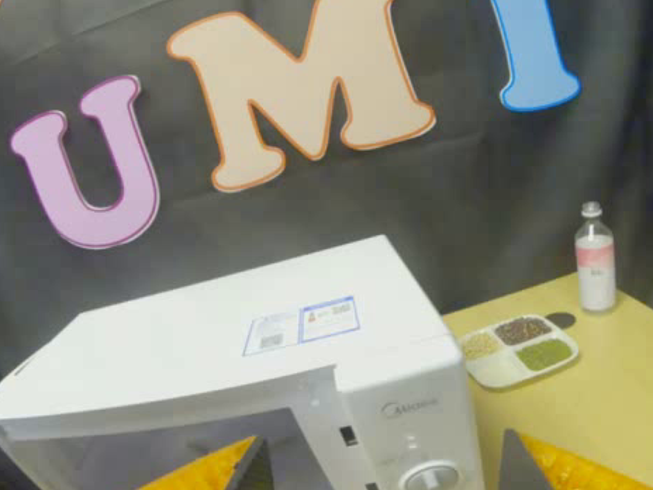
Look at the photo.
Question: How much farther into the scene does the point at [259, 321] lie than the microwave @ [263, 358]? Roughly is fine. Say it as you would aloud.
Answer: Six centimetres.

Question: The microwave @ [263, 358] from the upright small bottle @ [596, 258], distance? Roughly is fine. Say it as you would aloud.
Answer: Fifty-three centimetres.

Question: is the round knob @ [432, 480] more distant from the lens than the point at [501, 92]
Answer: No.

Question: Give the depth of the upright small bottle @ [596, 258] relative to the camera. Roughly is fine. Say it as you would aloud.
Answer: Fifty-eight centimetres.

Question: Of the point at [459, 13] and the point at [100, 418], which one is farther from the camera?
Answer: The point at [459, 13].

